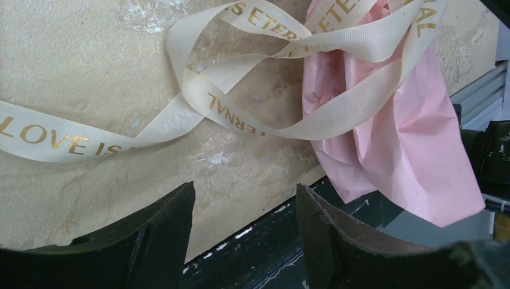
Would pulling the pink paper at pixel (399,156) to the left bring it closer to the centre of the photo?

yes

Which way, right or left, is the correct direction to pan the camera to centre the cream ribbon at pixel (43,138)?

left

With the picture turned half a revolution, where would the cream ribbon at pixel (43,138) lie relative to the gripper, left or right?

right

